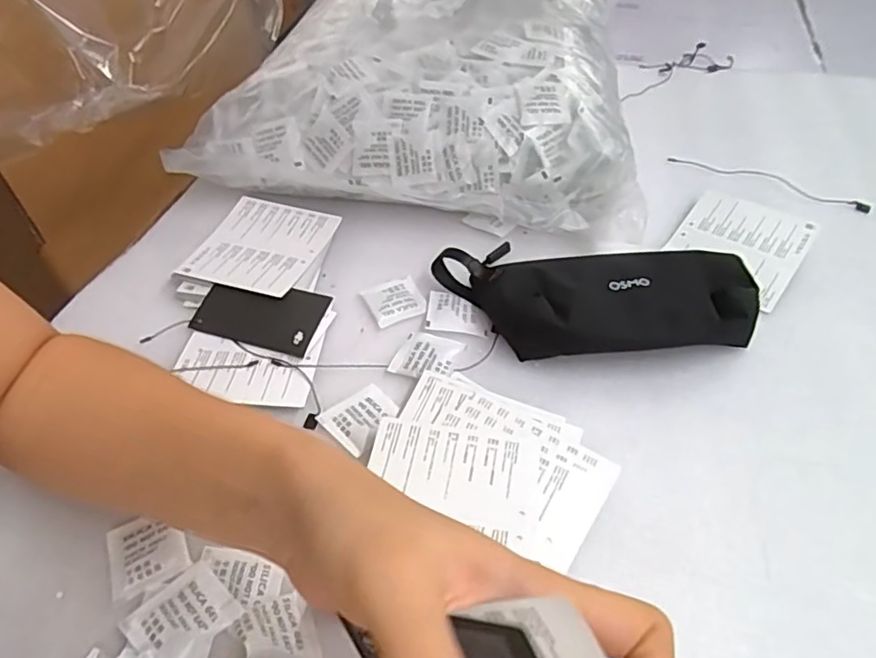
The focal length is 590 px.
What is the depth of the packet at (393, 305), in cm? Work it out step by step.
Edge pixels: (369, 311), (420, 292)
Physical span ≈ 3.9 cm
Span in the image = √((420 - 369)² + (311 - 292)²) = 54 px
Depth = focal length · physical span / span in the image = 590 · 3.9 / 54 = 42.6 cm
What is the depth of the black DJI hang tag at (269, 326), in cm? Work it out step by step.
Edge pixels: (203, 299), (317, 328)
Physical span ≈ 8.1 cm
Span in the image = √((317 - 203)² + (328 - 299)²) = 118 px
Depth = focal length · physical span / span in the image = 590 · 8.1 / 118 = 40.5 cm
